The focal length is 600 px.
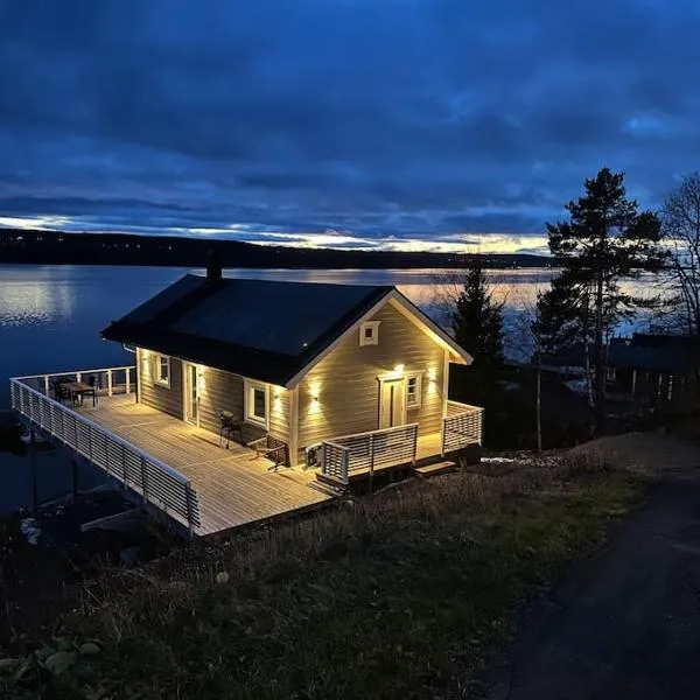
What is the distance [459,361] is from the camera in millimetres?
17688

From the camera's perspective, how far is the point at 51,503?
63.1ft

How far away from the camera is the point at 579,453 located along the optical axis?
16719 millimetres

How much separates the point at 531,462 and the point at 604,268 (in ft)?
45.6

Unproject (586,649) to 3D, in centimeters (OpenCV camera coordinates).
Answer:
(212, 269, 542)

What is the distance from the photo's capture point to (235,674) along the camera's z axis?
16.0ft

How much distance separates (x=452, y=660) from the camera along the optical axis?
517 centimetres

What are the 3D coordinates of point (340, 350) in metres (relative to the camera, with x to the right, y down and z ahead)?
(-0.24, 0.01, 14.67)

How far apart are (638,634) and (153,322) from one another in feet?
55.6

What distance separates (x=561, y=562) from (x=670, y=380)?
3086 centimetres

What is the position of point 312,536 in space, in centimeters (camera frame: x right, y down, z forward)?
(-53, 261, 847)

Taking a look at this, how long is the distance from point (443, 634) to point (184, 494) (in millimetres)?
6659

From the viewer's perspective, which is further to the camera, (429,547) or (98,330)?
(98,330)

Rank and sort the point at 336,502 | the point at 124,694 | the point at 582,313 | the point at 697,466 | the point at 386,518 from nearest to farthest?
1. the point at 124,694
2. the point at 386,518
3. the point at 336,502
4. the point at 697,466
5. the point at 582,313

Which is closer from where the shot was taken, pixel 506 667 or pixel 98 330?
pixel 506 667

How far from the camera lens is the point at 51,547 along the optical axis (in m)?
14.2

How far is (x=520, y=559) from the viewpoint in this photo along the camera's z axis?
287 inches

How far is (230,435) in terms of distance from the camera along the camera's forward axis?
15750 millimetres

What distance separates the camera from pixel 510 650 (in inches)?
212

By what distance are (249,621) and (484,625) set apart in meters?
2.25

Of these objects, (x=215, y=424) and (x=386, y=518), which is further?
(x=215, y=424)

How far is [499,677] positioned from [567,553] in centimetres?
309

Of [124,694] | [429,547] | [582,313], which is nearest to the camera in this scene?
[124,694]
